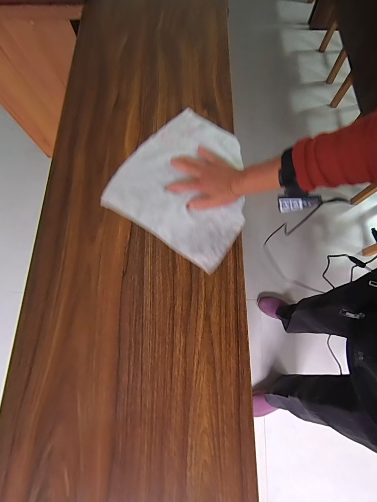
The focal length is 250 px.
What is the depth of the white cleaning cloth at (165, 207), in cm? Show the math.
Edge pixels: (125, 160), (239, 234)
Physical size ~ 28.9 cm
Apparent size = sqrt((239 - 125)**2 + (234 - 160)**2) = 136 px
Depth = focal length * physical size / apparent size = 250 * 28.9 / 136 = 53.1 cm
